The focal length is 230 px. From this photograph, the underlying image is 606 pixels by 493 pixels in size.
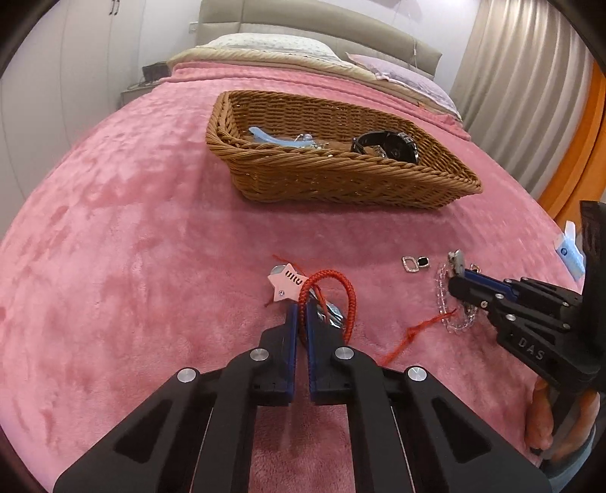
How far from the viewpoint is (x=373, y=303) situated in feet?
0.475

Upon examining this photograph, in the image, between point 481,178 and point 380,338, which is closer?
point 380,338

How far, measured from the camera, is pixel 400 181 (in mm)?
173

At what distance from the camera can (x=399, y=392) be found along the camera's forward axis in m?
0.063

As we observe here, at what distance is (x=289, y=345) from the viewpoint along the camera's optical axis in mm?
87

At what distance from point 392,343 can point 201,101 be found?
1.699 ft

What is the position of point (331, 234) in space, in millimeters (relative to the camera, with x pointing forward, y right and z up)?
(179, 22, 12)

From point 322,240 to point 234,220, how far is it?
6.7 centimetres

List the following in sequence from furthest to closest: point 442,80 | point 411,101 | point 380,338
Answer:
point 442,80
point 411,101
point 380,338

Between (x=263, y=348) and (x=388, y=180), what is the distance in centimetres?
15.9

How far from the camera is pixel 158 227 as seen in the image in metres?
0.146

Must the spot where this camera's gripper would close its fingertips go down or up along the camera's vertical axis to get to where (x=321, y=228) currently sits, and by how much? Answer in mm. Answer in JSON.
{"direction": "up", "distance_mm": 52}

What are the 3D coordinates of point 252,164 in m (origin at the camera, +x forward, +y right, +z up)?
(0.132, -0.030, 0.052)

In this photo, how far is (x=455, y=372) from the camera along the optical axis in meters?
0.118

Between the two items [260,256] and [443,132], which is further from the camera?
[443,132]

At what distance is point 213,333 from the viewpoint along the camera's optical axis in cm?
11.0

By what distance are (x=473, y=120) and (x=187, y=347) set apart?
8.246 feet

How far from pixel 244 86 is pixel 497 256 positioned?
2.410 ft

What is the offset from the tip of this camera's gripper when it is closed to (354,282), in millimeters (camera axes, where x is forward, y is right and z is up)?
(22, 35, 14)

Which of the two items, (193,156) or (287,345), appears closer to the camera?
(287,345)

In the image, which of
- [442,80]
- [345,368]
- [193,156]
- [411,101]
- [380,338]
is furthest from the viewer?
[442,80]

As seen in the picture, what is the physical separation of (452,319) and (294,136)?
0.270m

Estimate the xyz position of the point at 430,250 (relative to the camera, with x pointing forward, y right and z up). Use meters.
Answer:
(0.195, 0.118, 0.001)

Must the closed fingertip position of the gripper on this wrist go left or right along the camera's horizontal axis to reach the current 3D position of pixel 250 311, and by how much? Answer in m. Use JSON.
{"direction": "left", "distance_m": 0.029}

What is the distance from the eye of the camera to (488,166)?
26.48 inches

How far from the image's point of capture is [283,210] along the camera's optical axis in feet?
0.611

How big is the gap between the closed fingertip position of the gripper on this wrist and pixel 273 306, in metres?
0.017
